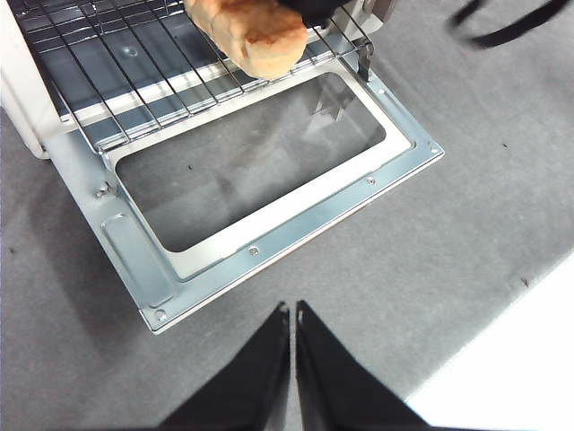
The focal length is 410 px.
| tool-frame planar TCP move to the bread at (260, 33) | left by 23 millimeters; up by 91 millimeters |
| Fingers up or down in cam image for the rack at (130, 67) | up |
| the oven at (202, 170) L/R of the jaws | left |
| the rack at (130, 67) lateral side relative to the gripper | left |
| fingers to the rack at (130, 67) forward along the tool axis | 266 millimeters |
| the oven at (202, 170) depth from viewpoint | 362 millimeters |
